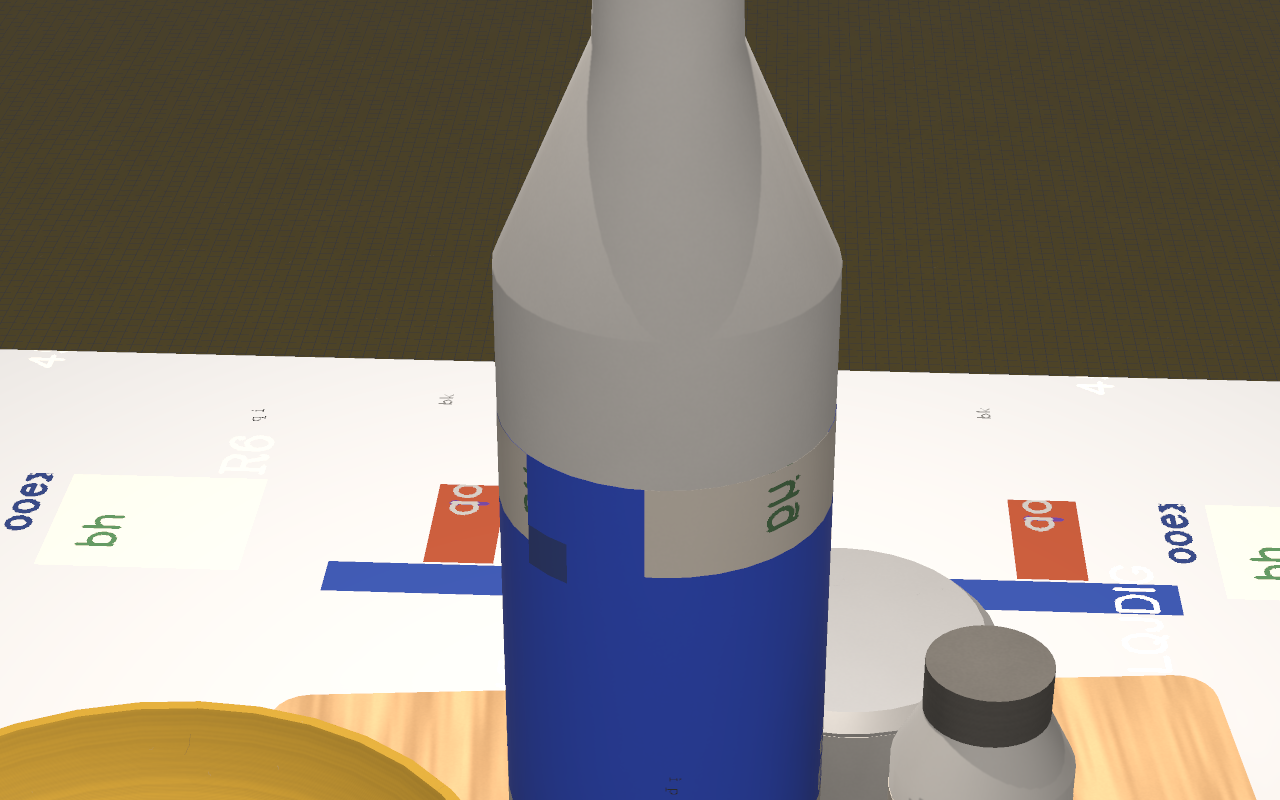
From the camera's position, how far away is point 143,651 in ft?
2.518

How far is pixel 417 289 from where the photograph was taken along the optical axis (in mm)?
2733

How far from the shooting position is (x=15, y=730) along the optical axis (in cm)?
66.7

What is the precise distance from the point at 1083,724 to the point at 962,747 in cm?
13.9

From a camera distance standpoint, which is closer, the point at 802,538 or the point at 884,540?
the point at 802,538

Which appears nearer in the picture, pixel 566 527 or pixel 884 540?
pixel 566 527

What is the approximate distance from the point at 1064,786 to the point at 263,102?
2.627 metres

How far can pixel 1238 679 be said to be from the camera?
29.73 inches

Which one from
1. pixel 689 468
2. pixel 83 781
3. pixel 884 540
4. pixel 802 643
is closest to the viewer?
pixel 689 468

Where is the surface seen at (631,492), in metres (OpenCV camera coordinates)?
(-0.002, 0.020, 0.561)

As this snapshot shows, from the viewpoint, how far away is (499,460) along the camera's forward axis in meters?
0.592

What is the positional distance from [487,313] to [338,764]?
2.032 metres

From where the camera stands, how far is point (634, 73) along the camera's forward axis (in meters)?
0.536

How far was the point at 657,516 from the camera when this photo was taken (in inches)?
22.15

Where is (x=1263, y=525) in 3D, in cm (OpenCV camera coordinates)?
(19.4, 3.9, 82.5)

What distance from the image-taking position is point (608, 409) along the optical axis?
21.73 inches

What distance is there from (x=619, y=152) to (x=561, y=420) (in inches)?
2.35

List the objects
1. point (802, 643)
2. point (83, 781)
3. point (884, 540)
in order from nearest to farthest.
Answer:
point (802, 643) < point (83, 781) < point (884, 540)

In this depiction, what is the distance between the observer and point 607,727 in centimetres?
59.4

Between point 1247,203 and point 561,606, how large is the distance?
7.987 feet

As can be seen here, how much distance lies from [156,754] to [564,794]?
0.124m

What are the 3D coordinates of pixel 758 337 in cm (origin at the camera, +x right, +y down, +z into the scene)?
(2.4, -1.3, 54.7)
